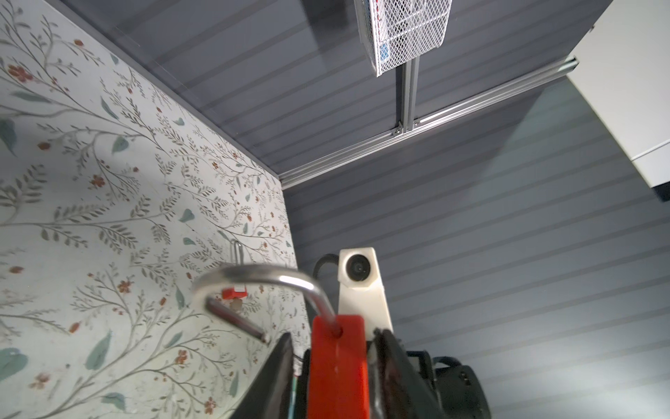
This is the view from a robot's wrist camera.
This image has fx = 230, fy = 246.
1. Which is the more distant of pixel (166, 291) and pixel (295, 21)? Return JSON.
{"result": "pixel (295, 21)"}
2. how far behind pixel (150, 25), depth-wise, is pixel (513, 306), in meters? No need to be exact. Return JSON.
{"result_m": 0.24}
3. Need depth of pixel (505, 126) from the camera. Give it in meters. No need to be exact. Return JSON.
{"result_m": 0.70}
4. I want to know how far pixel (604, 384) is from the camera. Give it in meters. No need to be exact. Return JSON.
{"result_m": 0.52}
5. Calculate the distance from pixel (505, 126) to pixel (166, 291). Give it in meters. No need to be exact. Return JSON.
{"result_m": 0.89}
